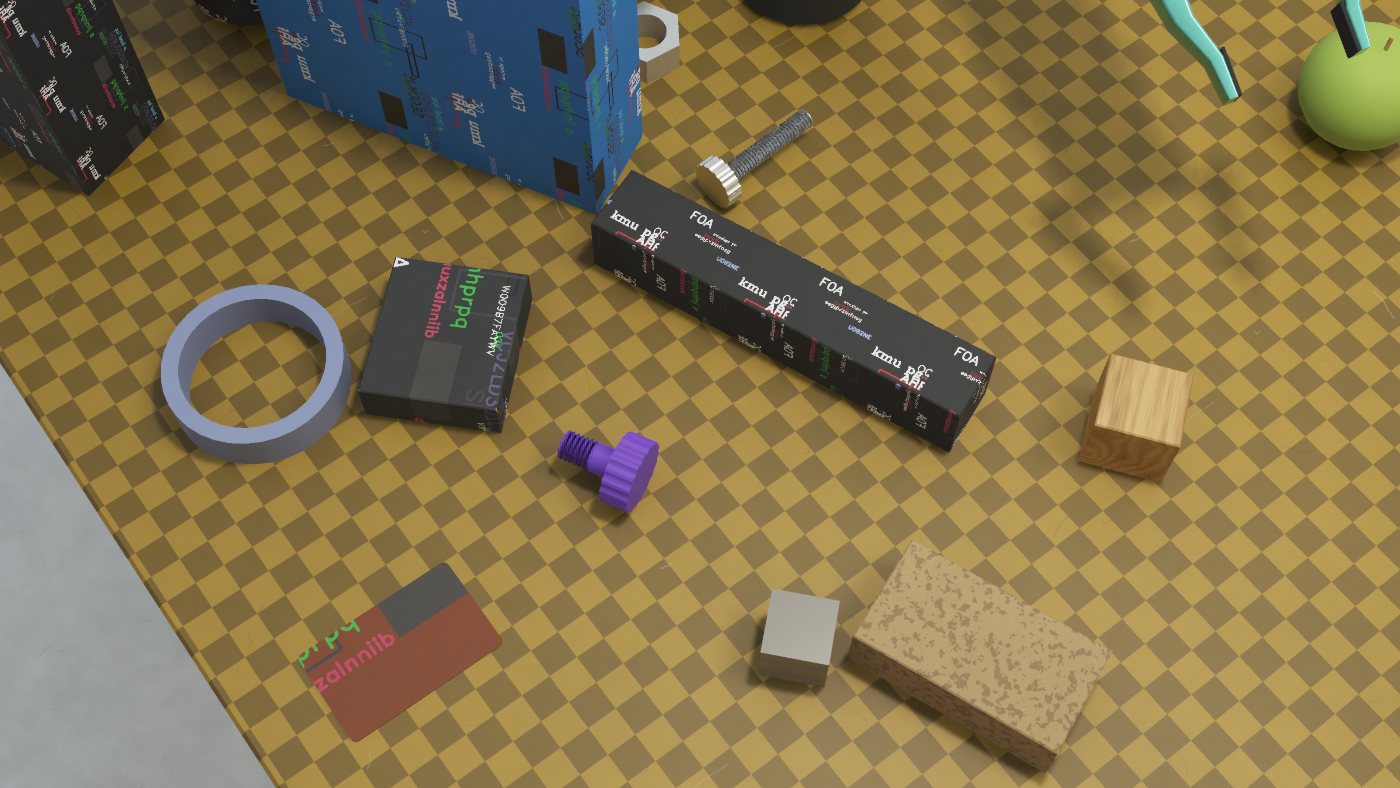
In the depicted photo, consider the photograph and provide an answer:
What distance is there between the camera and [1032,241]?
97.5 cm

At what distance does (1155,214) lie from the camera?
98.3 centimetres

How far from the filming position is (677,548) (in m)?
0.889

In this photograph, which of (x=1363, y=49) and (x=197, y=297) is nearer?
(x=1363, y=49)

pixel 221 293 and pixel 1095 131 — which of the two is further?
pixel 1095 131

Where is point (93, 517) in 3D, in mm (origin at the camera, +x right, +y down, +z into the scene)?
(-539, 110, 1569)

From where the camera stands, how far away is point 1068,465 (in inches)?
35.87

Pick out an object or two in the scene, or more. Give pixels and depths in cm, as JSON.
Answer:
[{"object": "box", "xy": [792, 310], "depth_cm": 90.5}, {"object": "block", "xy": [1136, 418], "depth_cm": 87.6}]

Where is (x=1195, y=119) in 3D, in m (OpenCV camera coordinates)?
(0.285, -0.158, 1.014)

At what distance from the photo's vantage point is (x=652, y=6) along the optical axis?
3.362 ft

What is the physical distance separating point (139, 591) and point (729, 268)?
833 millimetres

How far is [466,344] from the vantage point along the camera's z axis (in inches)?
35.92

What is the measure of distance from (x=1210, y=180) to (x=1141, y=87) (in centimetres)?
7.2

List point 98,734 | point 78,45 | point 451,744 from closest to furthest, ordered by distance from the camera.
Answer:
point 451,744 → point 78,45 → point 98,734

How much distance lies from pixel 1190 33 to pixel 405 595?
1.495 feet

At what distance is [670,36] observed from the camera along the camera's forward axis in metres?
1.014

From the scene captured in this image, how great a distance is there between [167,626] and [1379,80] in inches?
42.11

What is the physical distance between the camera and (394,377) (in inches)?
35.56
